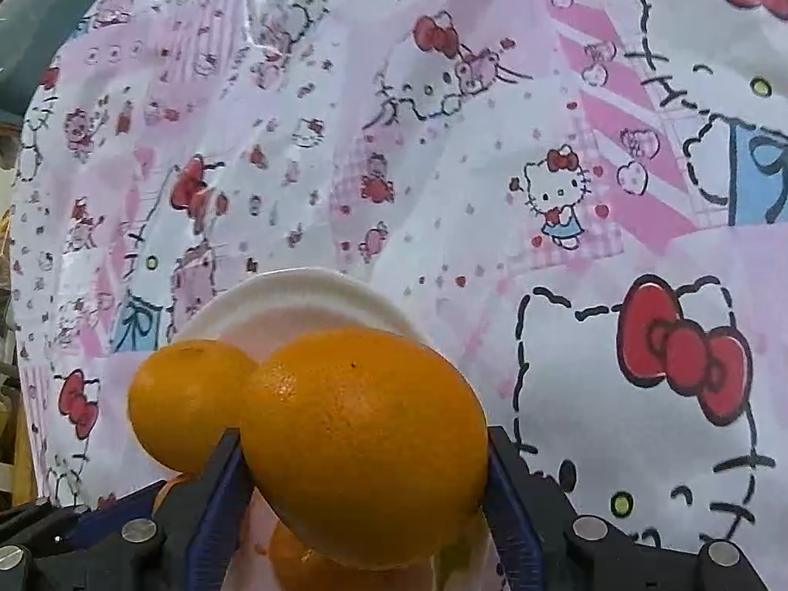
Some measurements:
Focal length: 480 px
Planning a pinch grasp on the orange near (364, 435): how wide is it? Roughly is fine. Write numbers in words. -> five centimetres
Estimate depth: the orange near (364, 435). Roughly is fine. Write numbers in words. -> nine centimetres
